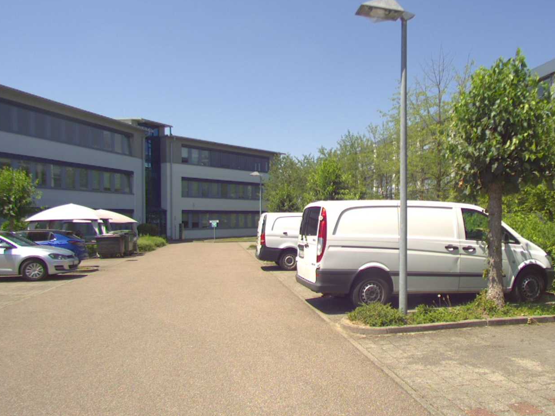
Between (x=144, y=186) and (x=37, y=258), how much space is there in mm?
29291

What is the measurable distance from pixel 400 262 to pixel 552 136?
9.67 ft

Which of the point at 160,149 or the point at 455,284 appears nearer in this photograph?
the point at 455,284

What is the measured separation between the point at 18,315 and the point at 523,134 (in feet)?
28.7

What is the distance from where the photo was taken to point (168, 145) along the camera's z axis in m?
44.6

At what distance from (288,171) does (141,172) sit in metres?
13.2

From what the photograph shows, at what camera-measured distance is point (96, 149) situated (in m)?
37.4

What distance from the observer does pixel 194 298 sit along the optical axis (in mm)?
9626

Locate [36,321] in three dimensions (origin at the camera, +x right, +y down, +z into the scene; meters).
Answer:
(-3.94, 1.82, 7.84)

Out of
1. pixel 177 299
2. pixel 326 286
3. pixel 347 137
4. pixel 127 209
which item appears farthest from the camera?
pixel 127 209

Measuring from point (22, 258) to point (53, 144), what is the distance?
21.8 meters

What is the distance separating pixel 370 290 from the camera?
285 inches

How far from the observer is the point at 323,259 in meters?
7.12

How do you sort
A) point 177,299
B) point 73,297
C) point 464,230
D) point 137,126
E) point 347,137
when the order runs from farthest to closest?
point 137,126
point 347,137
point 73,297
point 177,299
point 464,230

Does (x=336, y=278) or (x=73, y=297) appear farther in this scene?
(x=73, y=297)

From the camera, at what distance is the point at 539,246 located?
788 cm

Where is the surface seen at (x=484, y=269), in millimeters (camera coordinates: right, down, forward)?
(3692, 1058, 7575)

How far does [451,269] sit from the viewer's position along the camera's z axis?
7444 mm

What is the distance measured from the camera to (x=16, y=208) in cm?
1576

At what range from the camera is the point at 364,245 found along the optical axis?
285 inches

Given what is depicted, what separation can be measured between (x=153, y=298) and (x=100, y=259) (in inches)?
571

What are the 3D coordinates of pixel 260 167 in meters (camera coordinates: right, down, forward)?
(-1.92, -4.61, 53.53)

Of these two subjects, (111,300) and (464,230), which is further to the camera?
(111,300)
